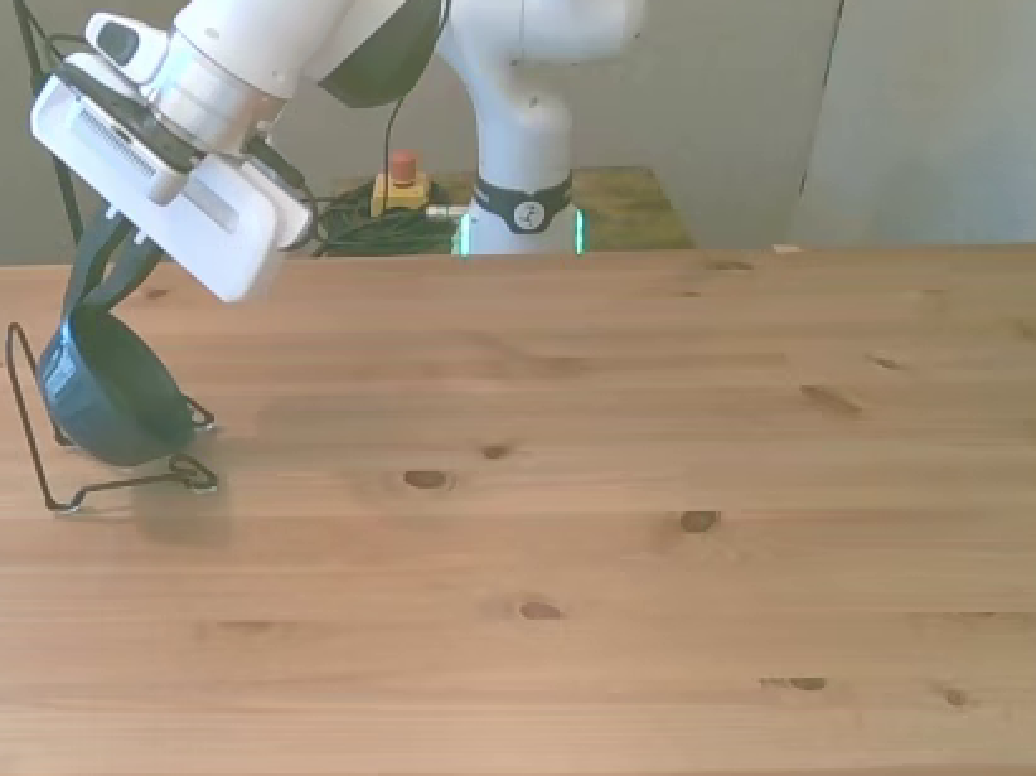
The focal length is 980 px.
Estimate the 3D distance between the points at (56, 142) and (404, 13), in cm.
25.3
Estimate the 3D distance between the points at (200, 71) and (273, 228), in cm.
10.4
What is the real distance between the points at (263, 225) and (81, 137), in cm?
14.5
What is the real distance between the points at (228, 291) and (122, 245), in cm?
8.8
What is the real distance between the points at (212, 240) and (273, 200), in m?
0.05
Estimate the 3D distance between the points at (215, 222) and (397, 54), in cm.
17.6
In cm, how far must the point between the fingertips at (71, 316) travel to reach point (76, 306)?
1.9
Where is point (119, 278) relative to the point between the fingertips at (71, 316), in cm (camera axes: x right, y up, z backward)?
4.0, 2.6, 2.1
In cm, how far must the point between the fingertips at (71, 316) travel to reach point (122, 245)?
7.4
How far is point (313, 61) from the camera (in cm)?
68.6
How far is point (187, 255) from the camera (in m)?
0.64
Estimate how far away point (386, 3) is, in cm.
67.4
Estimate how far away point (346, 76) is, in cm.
68.9
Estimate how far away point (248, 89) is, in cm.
59.8
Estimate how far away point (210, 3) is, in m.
0.59
